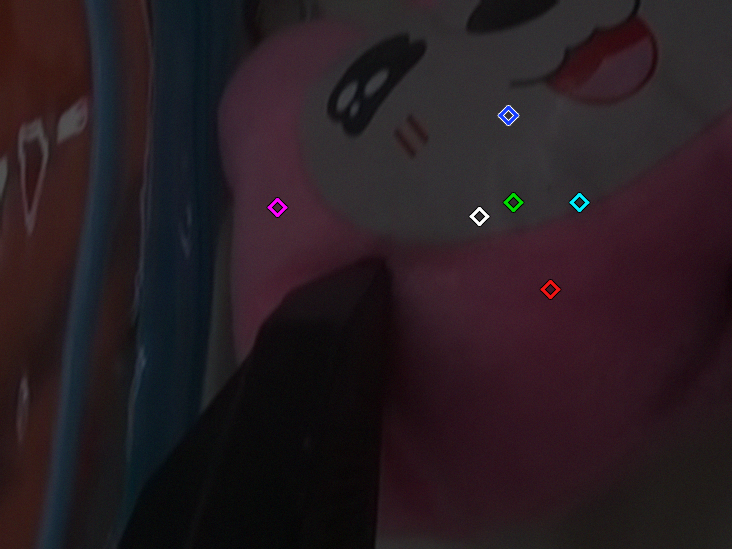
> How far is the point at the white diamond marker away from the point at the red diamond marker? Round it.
1 centimetre
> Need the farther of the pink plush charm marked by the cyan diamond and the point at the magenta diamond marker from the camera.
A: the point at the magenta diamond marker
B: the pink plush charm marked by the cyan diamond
A: the point at the magenta diamond marker
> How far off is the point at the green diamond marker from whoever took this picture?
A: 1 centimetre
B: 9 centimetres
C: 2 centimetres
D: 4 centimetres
B: 9 centimetres
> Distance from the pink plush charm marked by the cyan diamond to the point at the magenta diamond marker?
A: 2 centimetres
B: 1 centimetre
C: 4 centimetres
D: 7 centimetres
C: 4 centimetres
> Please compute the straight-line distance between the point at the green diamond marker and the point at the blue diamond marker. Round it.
1 centimetre
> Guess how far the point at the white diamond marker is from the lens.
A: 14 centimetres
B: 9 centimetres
B: 9 centimetres
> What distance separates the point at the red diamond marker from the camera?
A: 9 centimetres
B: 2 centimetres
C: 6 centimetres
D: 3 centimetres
A: 9 centimetres
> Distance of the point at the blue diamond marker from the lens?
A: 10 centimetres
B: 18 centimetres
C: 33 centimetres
A: 10 centimetres
